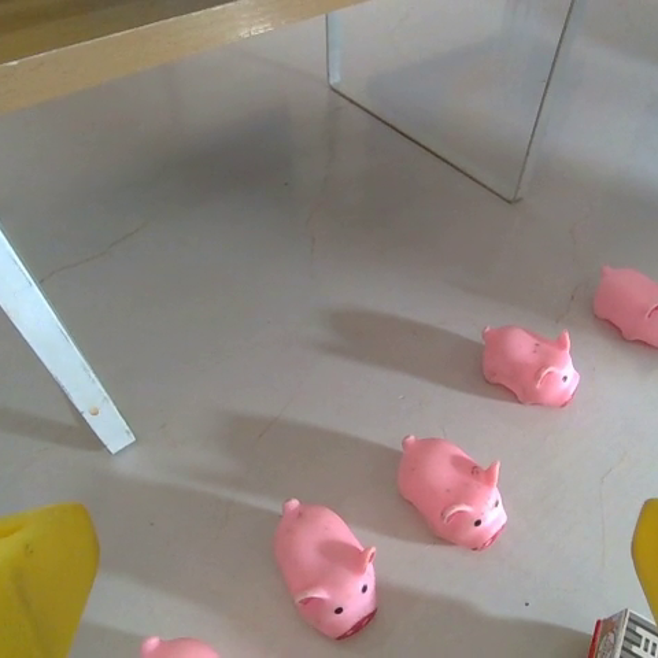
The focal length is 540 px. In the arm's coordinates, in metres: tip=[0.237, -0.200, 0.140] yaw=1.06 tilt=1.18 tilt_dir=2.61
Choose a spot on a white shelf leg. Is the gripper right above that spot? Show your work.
White shelf leg: at (18, 295)
Going straight down, the gripper lands: below the image
Error right in the image ≈ -0.106 m
Error up in the image ≈ 0.084 m
Image right, in the arm's axes = (cos(yaw), sin(yaw)) = (cos(1.06), sin(1.06)) = (0.489, 0.872)
Image up, in the arm's axes = (-sin(yaw), cos(yaw)) = (-0.872, 0.489)
Move = error right × image right + error up × image up = -0.106 × (0.489, 0.872) + 0.084 × (-0.872, 0.489) = (-0.125, -0.051) m
Goal = tip + move = (0.237, -0.200) + (-0.125, -0.051) = (0.112, -0.251) m
Length of the move = √((-0.125)² + (-0.051)²) = 0.135 m
Lined up (within 0.02 m)? 0.135 ≥ 0.02, so no
